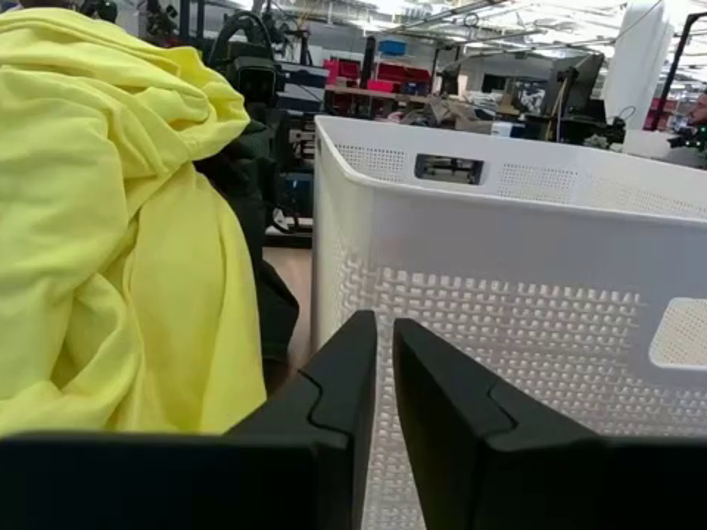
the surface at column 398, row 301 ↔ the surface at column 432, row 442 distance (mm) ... 72
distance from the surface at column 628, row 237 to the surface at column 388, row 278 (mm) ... 71
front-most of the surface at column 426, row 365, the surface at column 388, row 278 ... surface at column 426, row 365
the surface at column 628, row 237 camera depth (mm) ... 143
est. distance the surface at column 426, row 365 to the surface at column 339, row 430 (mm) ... 24
